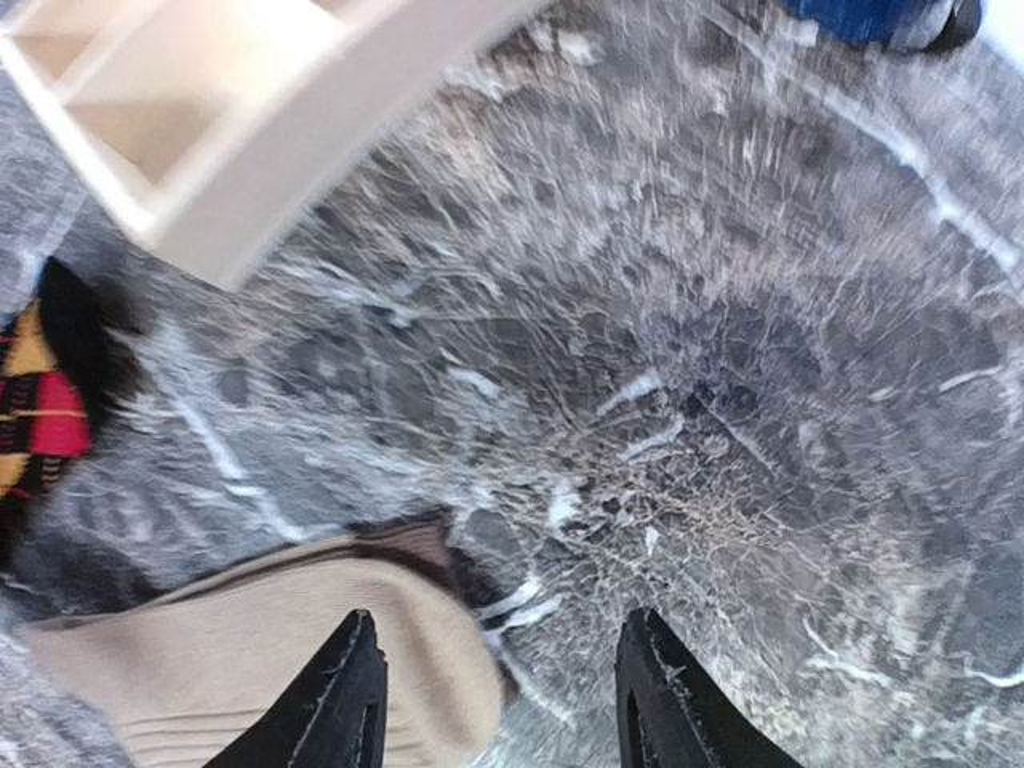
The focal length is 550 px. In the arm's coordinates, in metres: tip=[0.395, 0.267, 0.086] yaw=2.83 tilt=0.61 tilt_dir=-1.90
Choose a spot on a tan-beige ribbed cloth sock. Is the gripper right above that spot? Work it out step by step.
Tan-beige ribbed cloth sock: at (183, 671)
Where the gripper would land: (496, 586)
Error right in the image ≈ -0.110 m
Error up in the image ≈ -0.037 m
Image right, in the arm's axes = (cos(yaw), sin(yaw)) = (cos(2.83), sin(2.83)) = (-0.952, 0.307)
Image up, in the arm's axes = (-sin(yaw), cos(yaw)) = (-0.307, -0.952)
Move = error right · image right + error up · image up = -0.110 · (-0.952, 0.307) + (-0.037) · (-0.307, -0.952) = (0.116, 0.001) m
New position = tip + move = (0.395, 0.267) + (0.116, 0.001) = (0.511, 0.268) m
Length of the move = √(0.116² + 0.001²) = 0.116 m
Lined up (within 0.02 m)? 0.116 ≥ 0.02, so no
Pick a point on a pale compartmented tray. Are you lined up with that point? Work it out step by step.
Pale compartmented tray: at (204, 116)
Where the gripper would land: (496, 586)
Error right in the image ≈ -0.114 m
Error up in the image ≈ 0.167 m
Image right, in the arm's axes = (cos(yaw), sin(yaw)) = (cos(2.83), sin(2.83)) = (-0.952, 0.307)
Image up, in the arm's axes = (-sin(yaw), cos(yaw)) = (-0.307, -0.952)
Move = error right · image right + error up · image up = -0.114 · (-0.952, 0.307) + 0.167 · (-0.307, -0.952) = (0.057, -0.194) m
New position = tip + move = (0.395, 0.267) + (0.057, -0.194) = (0.452, 0.073) m
Length of the move = √(0.057² + (-0.194)²) = 0.202 m
Lined up (within 0.02 m)? 0.202 ≥ 0.02, so no
